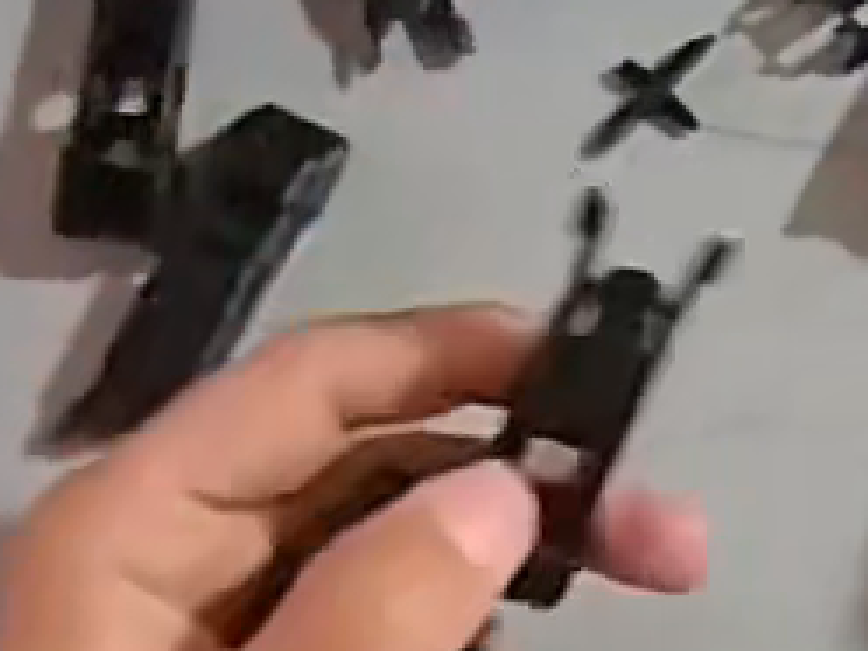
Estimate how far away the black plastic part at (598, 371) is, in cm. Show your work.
Edges: (640, 268), (513, 600)
Real size ≈ 4.7 cm
Apparent size = sqrt((640 - 513)^2 + (600 - 268)^2) = 355 px
Focal length ≈ 1980 px
Depth = focal length * real size / apparent size = 1980 * 4.7 / 355 = 26.2 cm
